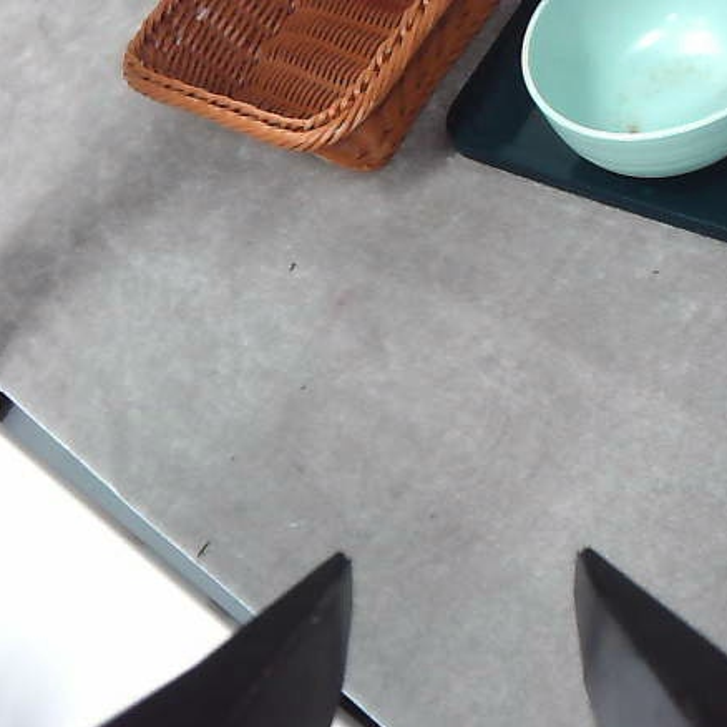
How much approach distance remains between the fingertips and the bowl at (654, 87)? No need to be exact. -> Approximately 12 inches.
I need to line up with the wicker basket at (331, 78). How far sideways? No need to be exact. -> 3 inches left, roughly.
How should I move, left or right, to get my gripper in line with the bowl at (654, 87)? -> For the bowl at (654, 87), it's right.
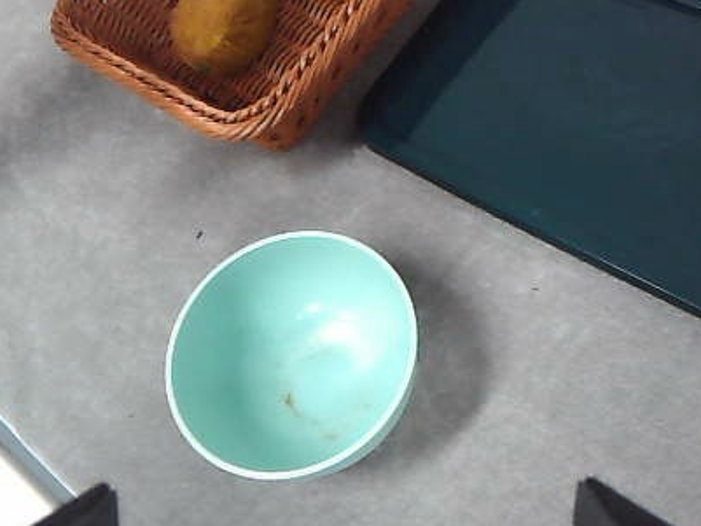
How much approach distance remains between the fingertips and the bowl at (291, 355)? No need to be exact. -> Approximately 11 inches.
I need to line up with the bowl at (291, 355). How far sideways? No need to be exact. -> 1 inch left, roughly.
